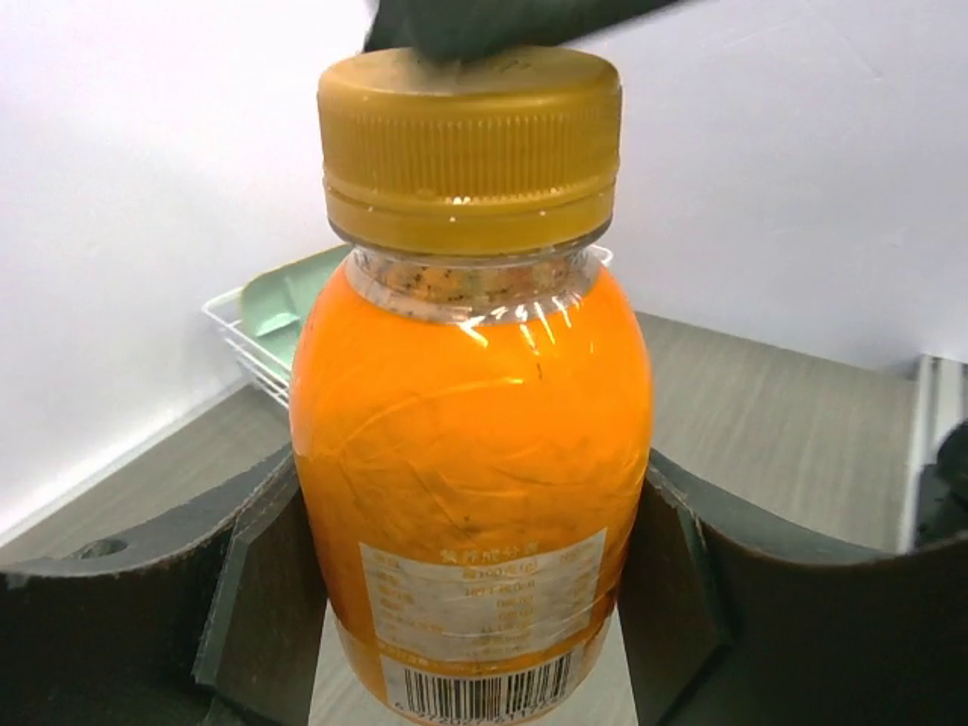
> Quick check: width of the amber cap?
0.9 in wide.
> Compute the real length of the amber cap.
Roughly 1.5 in at its longest.
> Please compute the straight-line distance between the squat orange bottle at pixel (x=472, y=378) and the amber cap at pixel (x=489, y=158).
approx 1.1 in
